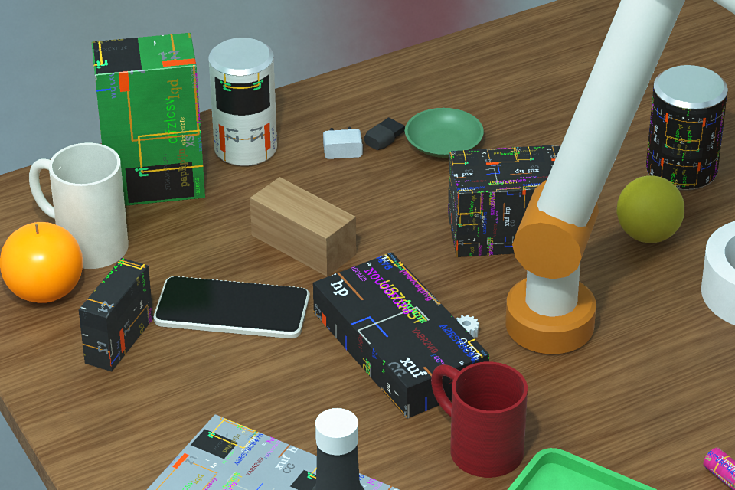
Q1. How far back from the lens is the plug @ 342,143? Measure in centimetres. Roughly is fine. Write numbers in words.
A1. two hundred twenty-six centimetres

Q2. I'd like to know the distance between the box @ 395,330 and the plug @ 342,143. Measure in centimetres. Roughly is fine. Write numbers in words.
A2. thirty-two centimetres

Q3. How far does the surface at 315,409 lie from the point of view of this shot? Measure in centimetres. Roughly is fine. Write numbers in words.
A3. one hundred ninety-eight centimetres

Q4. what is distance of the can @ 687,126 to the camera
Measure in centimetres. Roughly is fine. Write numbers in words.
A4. two hundred seventeen centimetres

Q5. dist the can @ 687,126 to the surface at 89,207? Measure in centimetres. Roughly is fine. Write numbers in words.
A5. sixty centimetres

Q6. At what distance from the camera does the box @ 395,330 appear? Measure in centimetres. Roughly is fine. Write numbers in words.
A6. two hundred one centimetres

